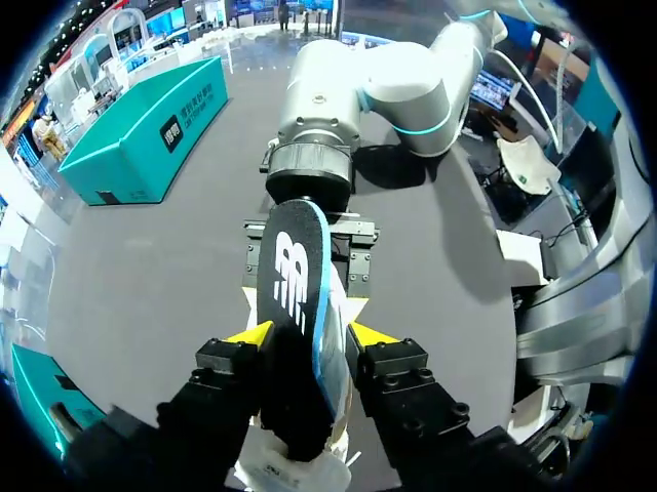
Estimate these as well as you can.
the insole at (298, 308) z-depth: 0.105 meters
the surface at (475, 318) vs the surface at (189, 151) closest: the surface at (475, 318)
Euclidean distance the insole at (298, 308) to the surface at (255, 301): 0.111 meters
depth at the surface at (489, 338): 0.226 meters
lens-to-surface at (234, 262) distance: 0.263 meters
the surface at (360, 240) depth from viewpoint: 0.198 meters
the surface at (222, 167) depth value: 0.338 meters
